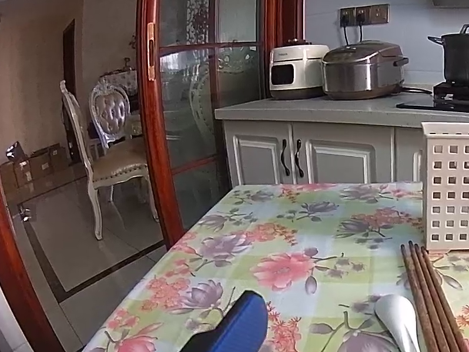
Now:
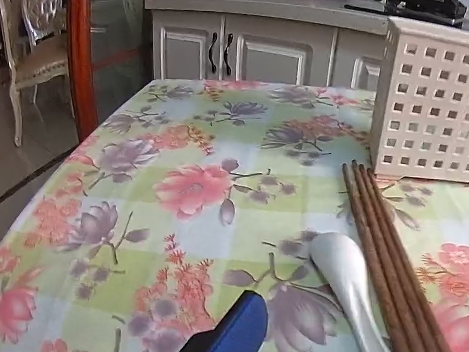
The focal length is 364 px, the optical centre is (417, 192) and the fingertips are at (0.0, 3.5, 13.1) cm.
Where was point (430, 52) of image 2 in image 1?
[453, 149]
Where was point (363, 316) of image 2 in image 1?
[412, 349]
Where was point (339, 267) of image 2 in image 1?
[395, 317]
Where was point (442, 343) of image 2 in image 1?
out of view
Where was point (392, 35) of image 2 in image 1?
[424, 139]
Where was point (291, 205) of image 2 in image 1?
[361, 278]
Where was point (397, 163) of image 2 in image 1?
[443, 239]
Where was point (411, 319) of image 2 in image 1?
[448, 350]
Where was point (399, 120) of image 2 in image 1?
[439, 205]
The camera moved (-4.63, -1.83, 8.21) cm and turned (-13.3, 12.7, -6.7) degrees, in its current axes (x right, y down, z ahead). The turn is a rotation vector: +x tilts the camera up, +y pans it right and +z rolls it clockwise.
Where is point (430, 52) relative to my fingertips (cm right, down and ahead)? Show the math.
Same point in image 1: (453, 149)
Lens distortion: small
Without the rotation = (453, 149) rotated by (13.3, -12.7, 6.7) degrees = (382, 59)
Parallax in x = 382 - 430 = -48 px
Pixels from centre = 382 - 417 = -35 px
Depth = (focal length * move right - pixels from centre * move ahead) / parallax = (364 * (-4.63) - (-35) * 8.21) / (-48) = (-1685.32 - (-287.35)) / (-48) = -1397.97 / (-48) = 29.1 cm
Right of the camera ≈ 1.1 cm
Down from the camera ≈ -11.8 cm
From the fingertips = (right, down, depth) - fingertips = (1.1, -11.8, 29.1) - (0.0, 3.5, 13.1) = (1.1, -15.3, 16.0) cm
If I closed now, would that point be between the fingertips? no
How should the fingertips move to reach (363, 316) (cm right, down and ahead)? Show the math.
Same point in image 1: (412, 349)
Lens distortion: too large to triangulate
Estimated depth ≈ 21.1 cm
Right of the camera ≈ -3.3 cm
Down from the camera ≈ 7.6 cm
From the fingertips = (right, down, depth) - fingertips = (-3.3, 7.6, 21.1) - (0.0, 3.5, 13.1) = (-3.3, 4.1, 8.0) cm
If I closed now, would that point be between the fingertips? no
